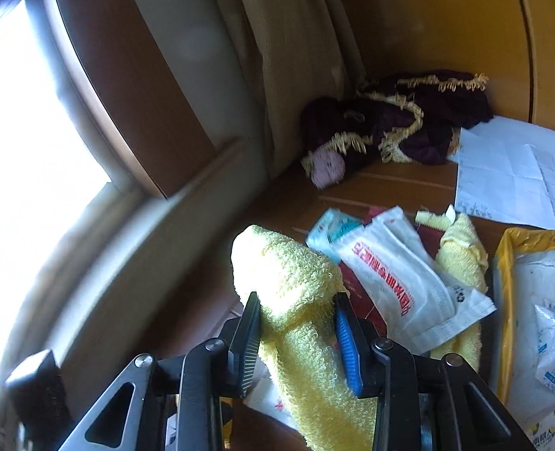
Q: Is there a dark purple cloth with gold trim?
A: Yes, a dark purple cloth with gold trim lies at the back of the table.
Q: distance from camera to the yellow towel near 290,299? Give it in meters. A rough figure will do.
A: 0.10
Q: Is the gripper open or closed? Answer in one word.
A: Open
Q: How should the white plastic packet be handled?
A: Grip gently to avoid tearing it.
